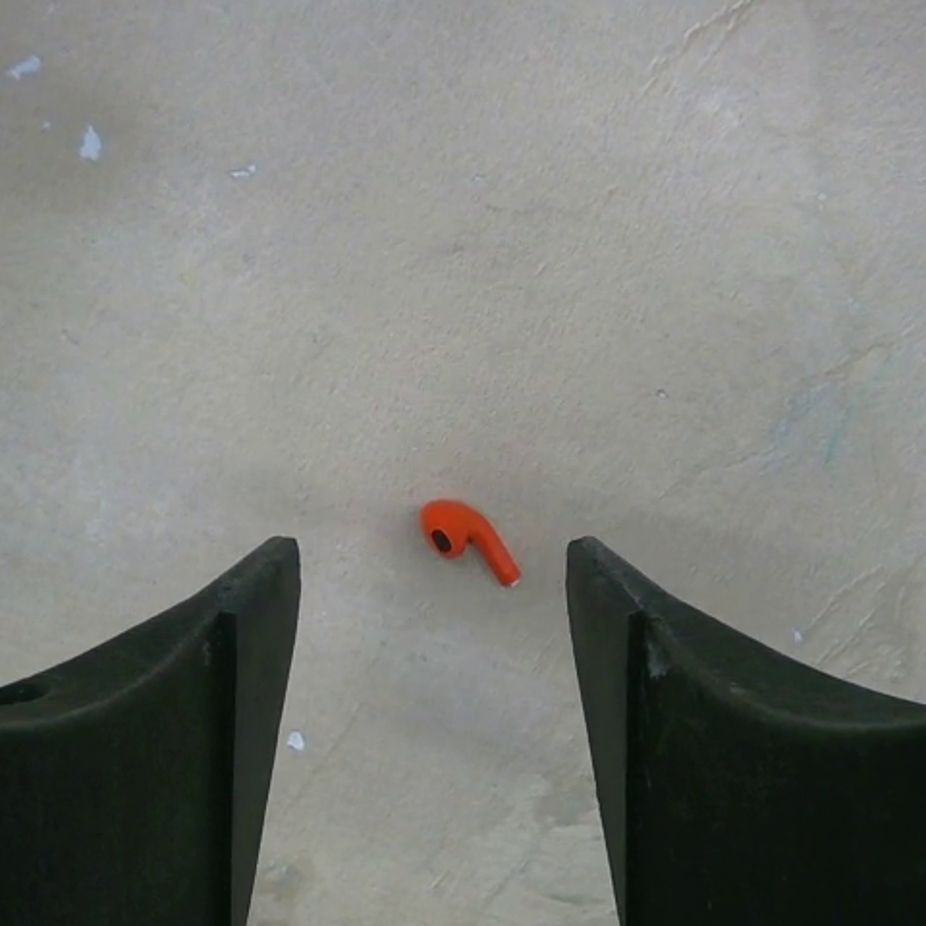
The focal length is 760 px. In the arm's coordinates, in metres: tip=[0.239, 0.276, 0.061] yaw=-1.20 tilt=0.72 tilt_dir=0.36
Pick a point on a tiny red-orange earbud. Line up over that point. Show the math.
Tiny red-orange earbud: at (454, 521)
Going straight down, the gripper lands at: (434, 499)
Error right in the image ~ 0.005 m
Error up in the image ~ -0.006 m
Image right, in the arm's axes = (cos(yaw), sin(yaw)) = (cos(-1.20), sin(-1.20)) = (0.362, -0.932)
Image up, in the arm's axes = (-sin(yaw), cos(yaw)) = (0.932, 0.362)
Move = error right * image right + error up * image up = 0.005 * (0.362, -0.932) + (-0.006) * (0.932, 0.362) = (-0.004, -0.007) m
Goal = tip + move = (0.239, 0.276) + (-0.004, -0.007) = (0.235, 0.269) m
Length of the move = sqrt((-0.004)**2 + (-0.007)**2) = 0.008 m
Lined up to begin with (within 0.02 m)? 0.008 < 0.02, so yes
